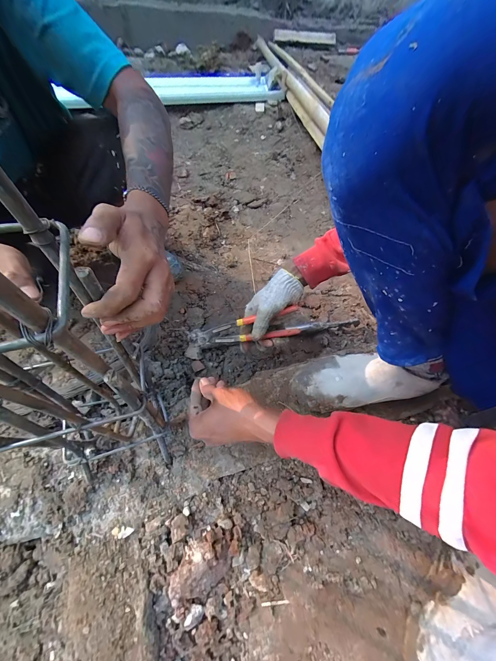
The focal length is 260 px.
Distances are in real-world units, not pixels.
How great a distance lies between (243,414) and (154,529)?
0.243 metres

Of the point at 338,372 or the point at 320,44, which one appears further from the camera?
the point at 320,44

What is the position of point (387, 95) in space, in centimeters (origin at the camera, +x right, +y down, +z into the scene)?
(7.3, -12.4, 13.7)

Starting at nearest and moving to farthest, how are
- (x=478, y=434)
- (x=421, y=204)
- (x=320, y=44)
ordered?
1. (x=421, y=204)
2. (x=478, y=434)
3. (x=320, y=44)

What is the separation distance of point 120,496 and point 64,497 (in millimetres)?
79

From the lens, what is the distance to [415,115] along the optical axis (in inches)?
5.21

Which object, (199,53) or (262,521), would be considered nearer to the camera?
(262,521)

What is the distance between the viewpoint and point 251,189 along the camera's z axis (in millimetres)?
1003

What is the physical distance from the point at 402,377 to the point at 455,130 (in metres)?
0.366

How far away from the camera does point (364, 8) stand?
1.605m

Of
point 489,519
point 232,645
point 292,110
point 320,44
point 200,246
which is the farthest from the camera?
point 320,44

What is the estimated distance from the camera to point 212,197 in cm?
95.1

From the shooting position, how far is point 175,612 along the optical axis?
362 millimetres

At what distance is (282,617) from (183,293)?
67.6cm

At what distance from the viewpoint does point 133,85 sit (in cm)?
32.2

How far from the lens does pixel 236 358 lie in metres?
0.676

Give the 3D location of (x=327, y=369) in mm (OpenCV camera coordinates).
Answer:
(145, 70, 475)

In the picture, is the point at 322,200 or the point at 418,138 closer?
the point at 418,138

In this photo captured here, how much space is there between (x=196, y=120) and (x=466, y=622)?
164.6 cm

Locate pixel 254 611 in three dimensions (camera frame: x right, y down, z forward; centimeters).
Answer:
(1.0, 40.4, 37.5)

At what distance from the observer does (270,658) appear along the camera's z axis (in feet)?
1.160

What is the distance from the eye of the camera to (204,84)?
1.220 meters

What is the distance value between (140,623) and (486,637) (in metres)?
0.431
